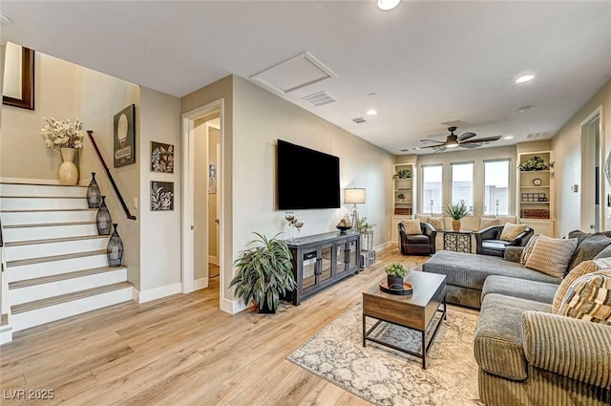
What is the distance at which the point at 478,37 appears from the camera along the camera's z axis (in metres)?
2.23

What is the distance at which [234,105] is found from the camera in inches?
117

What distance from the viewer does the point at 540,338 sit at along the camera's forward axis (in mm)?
1329

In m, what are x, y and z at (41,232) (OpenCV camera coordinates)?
(-3.40, 0.38, 3.31)

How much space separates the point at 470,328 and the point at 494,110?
329 cm

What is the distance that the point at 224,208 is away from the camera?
3057 millimetres

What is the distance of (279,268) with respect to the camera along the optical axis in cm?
295

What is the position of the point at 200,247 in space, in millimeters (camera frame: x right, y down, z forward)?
(-1564, 671, 3844)

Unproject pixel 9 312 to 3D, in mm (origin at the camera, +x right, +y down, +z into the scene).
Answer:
(-2693, 997, 2334)

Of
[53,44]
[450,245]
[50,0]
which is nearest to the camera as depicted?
[50,0]

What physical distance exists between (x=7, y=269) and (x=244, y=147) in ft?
9.14

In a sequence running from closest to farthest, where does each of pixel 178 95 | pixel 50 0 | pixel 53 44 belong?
pixel 50 0, pixel 53 44, pixel 178 95

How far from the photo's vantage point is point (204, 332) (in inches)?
99.0

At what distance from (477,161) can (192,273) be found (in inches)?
285

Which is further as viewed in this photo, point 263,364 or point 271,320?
point 271,320

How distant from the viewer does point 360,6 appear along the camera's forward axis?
6.17 feet

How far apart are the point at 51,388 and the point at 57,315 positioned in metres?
1.30

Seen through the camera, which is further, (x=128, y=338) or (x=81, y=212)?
(x=81, y=212)

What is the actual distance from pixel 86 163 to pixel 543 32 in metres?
6.28

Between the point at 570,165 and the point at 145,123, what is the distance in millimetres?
6727

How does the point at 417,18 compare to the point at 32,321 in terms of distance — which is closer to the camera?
the point at 417,18

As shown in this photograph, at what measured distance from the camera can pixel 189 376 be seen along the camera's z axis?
1890 millimetres

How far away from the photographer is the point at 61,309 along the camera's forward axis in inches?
108
